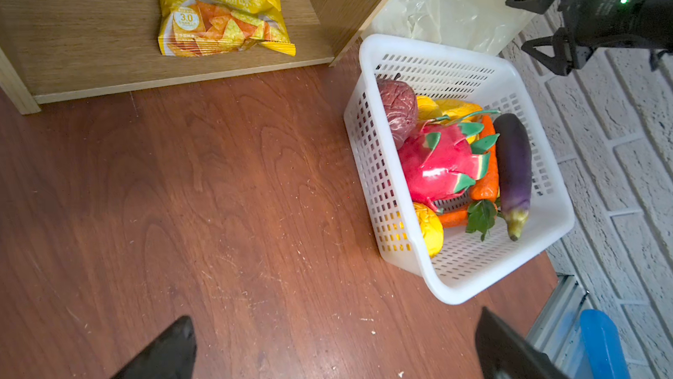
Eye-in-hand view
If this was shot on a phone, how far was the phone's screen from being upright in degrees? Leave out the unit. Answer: 56
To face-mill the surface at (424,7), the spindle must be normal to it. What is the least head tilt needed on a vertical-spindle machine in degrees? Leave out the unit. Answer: 21
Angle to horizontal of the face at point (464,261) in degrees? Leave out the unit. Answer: 75
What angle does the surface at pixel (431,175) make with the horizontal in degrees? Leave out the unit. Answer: 47
